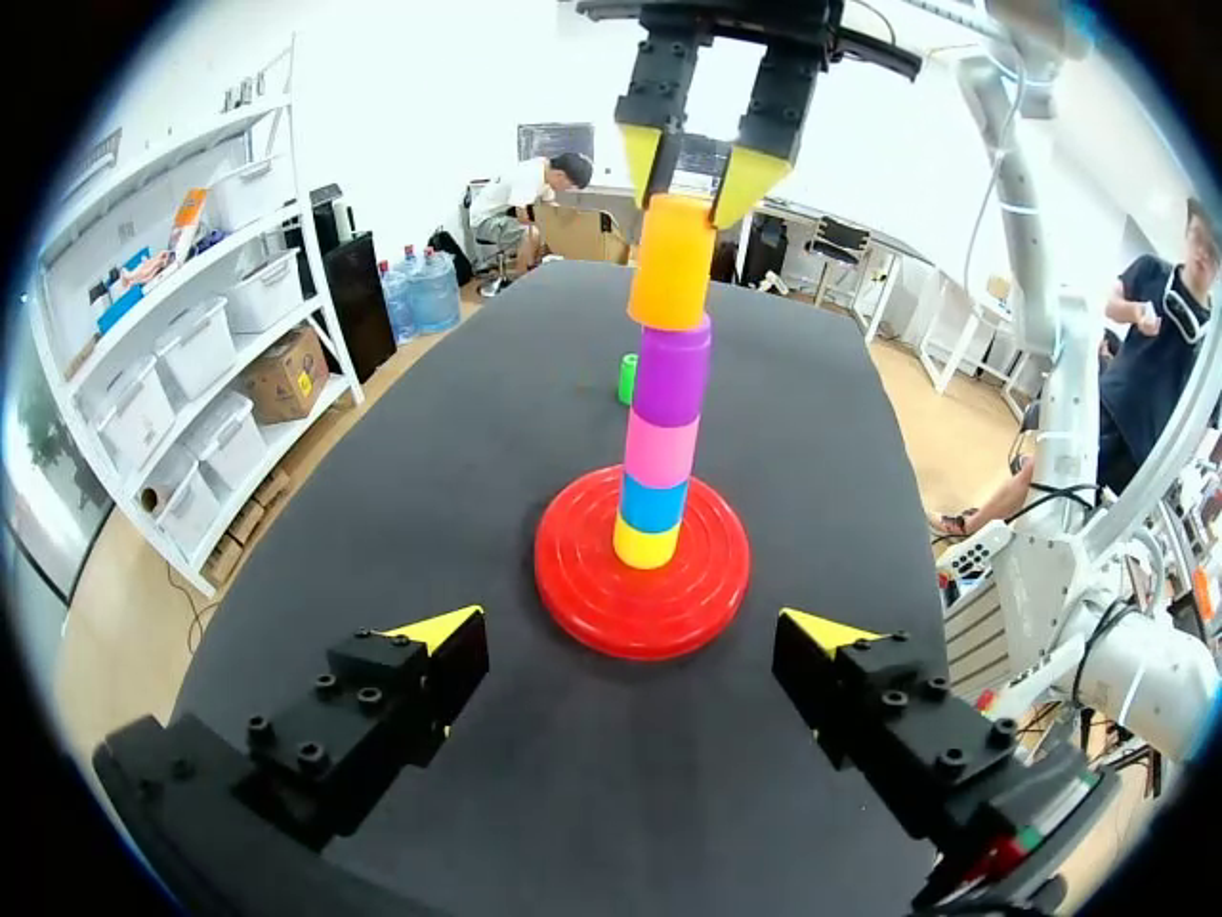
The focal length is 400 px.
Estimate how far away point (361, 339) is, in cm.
151.5
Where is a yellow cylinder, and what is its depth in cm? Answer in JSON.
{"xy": [676, 234], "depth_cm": 13.3}
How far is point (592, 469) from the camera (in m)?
0.39
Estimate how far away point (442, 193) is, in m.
2.03
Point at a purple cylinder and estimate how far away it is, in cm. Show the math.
Position in the image: (673, 363)
Edges: (637, 364), (707, 374)
Span in the image = √((707 − 637)² + (374 − 364)²) = 71 px
Physical span ≈ 3.4 cm
Distance = focal length × physical span ÷ span in the image = 400 × 3.4 ÷ 71 = 19.2 cm
